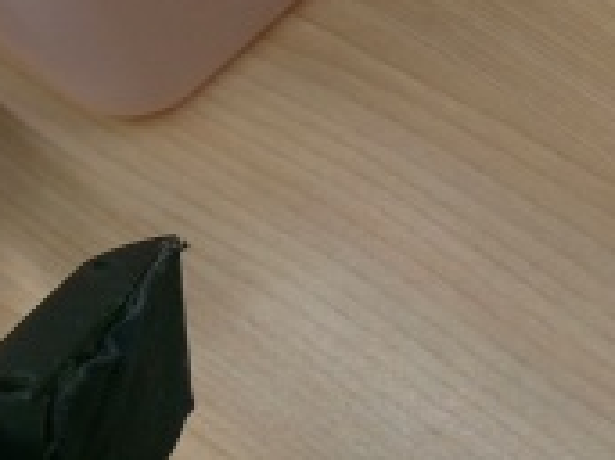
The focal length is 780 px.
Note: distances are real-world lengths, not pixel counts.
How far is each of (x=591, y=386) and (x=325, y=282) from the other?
64 mm

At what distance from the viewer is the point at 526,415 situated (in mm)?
165

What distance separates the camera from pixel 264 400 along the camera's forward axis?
0.17 meters

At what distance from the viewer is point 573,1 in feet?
0.71

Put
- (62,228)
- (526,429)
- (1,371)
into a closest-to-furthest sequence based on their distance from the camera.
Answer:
(1,371) < (526,429) < (62,228)

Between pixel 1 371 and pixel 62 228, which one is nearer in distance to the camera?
pixel 1 371

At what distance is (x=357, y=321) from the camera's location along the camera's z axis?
0.17 meters

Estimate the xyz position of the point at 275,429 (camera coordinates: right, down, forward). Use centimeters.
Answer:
(-0.6, 4.2, 16.6)

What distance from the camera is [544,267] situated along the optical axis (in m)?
0.18

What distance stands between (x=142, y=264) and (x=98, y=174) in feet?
0.35

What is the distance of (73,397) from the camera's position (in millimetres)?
69

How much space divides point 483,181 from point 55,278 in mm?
102

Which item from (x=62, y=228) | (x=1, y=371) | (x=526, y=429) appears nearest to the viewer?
(x=1, y=371)

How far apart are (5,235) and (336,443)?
8.9cm

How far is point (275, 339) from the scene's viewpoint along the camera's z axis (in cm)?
17.4

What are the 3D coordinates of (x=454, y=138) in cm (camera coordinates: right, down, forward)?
(3.8, -2.3, 19.6)

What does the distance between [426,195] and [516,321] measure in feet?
0.12

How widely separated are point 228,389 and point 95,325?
95 millimetres

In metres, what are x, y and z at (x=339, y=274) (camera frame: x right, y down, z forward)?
(0.008, 0.010, 0.180)

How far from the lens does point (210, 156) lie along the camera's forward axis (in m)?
0.19

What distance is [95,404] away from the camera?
7.4cm

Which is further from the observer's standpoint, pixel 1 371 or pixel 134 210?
pixel 134 210
